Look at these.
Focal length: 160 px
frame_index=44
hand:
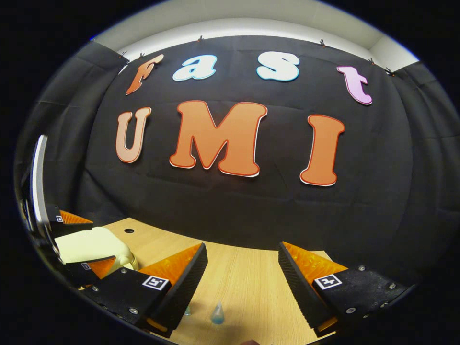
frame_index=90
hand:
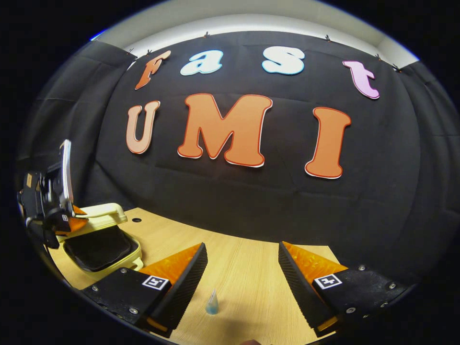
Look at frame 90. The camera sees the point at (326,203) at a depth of 49.7 cm.
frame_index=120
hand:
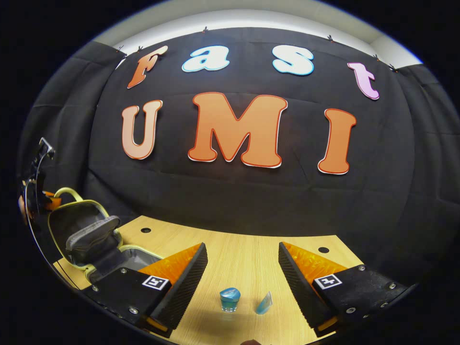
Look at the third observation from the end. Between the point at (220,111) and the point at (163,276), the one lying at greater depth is the point at (220,111).
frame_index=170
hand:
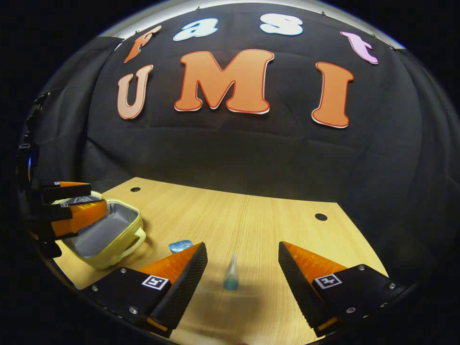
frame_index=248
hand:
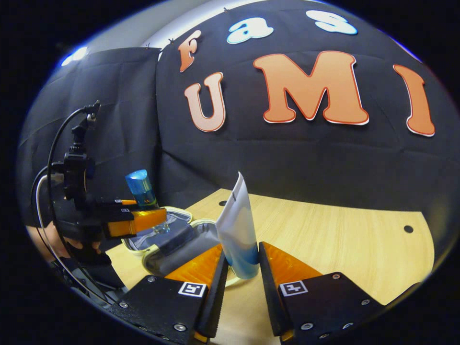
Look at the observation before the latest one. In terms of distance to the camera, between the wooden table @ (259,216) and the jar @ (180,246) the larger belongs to the wooden table.
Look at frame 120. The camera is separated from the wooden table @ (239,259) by 48.7 cm.
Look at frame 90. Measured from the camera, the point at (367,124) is 39.6 cm away.
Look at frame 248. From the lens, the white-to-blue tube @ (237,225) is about 9.8 cm away.
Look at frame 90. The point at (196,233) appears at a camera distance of 63.6 cm.
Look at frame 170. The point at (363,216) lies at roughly 55.0 cm from the camera.
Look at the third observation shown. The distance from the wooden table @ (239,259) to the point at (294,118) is 61.2 cm.
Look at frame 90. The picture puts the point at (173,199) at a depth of 68.7 cm.
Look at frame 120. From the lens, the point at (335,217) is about 55.2 cm away.
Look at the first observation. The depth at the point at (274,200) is 53.6 cm.
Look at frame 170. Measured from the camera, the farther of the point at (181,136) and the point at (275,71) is the point at (181,136).
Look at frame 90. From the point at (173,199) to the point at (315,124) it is 69.9 cm.
